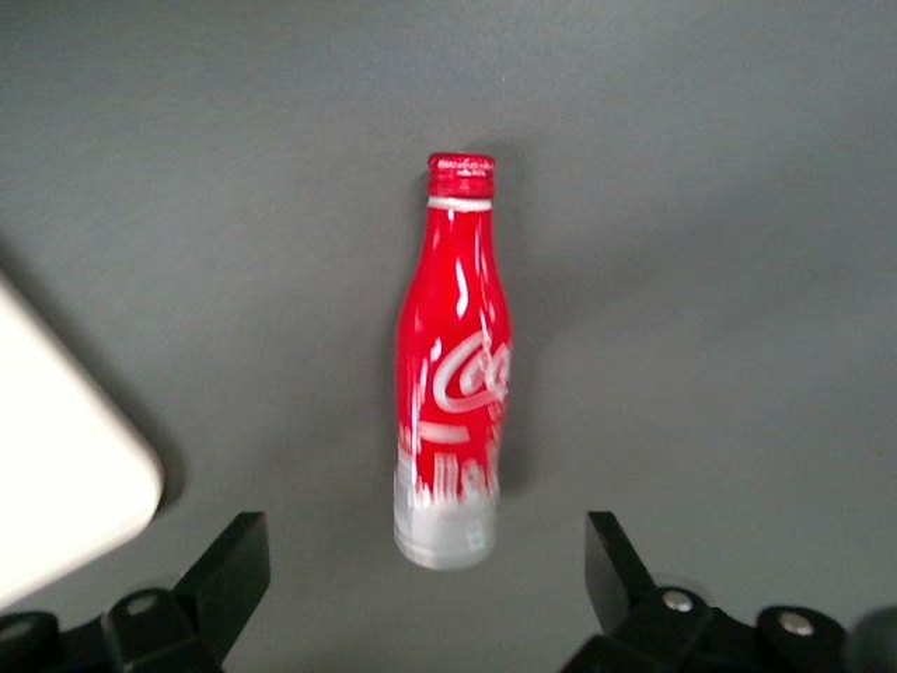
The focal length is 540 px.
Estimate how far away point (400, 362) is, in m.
0.24
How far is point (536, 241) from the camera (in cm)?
25.0
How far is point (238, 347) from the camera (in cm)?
25.7
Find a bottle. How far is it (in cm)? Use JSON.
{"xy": [453, 340], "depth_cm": 21.6}
